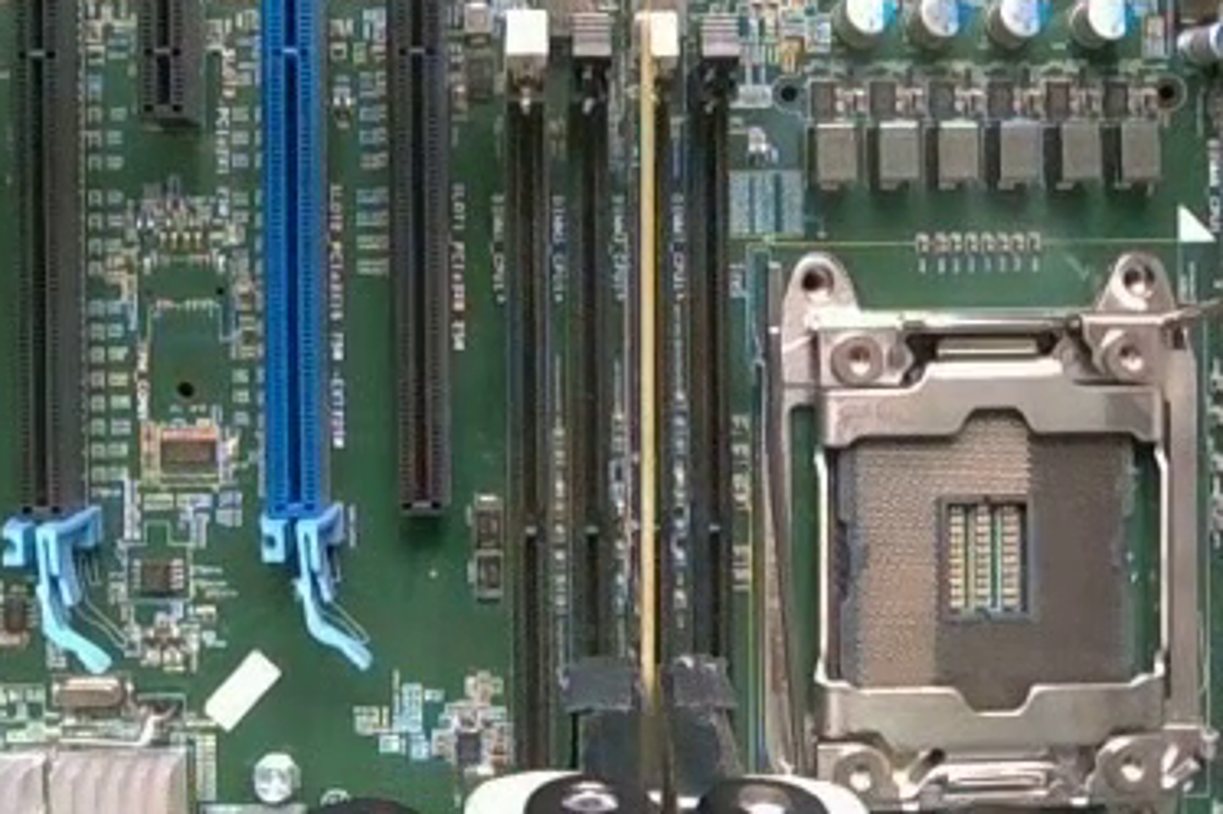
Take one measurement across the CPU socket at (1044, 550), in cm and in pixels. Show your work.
Actual size ≈ 6.7 cm
Endpoints: (819, 550), (1198, 550)
Apparent size = 1198 - 819 = 379 px
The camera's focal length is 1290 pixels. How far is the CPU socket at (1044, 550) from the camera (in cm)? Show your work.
Depth = focal length · actual size / apparent size = 1290 · 6.7 / 379 = 22.8 cm
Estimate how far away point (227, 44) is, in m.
0.219
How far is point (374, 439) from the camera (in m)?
0.220
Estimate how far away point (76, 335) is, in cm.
21.6
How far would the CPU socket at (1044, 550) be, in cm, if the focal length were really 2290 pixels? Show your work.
Depth = focal length · actual size / apparent size = 2290 · 6.7 / 379 = 40.5 cm
